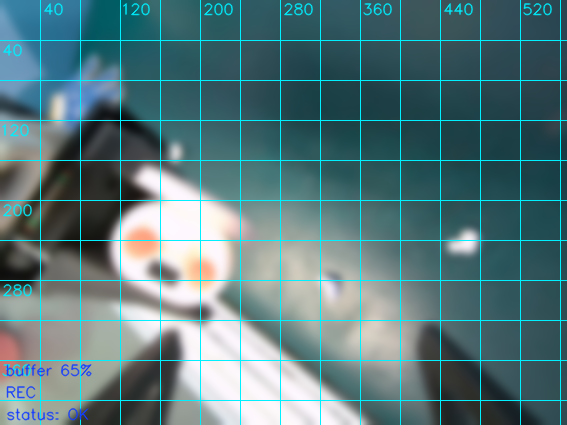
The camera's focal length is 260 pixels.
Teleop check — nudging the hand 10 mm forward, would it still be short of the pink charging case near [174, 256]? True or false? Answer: true
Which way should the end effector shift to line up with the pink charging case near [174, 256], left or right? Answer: left
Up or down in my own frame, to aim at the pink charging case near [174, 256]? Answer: up
